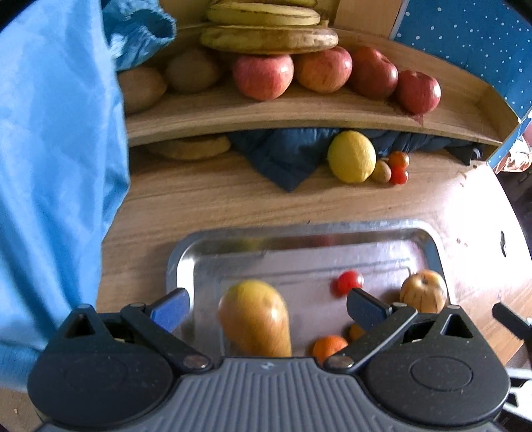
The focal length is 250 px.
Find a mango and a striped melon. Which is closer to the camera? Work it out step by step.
Mango: at (254, 316), depth ~ 16.9 cm
Striped melon: at (422, 291), depth ~ 19.7 cm
Depths: 16.9 < 19.7
Closer: mango
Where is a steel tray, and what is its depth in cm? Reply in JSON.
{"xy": [186, 263], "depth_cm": 22.0}
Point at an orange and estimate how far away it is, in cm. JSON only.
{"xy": [328, 346], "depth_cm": 18.7}
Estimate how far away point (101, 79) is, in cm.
14.0
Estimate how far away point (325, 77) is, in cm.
22.7
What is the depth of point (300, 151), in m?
0.266
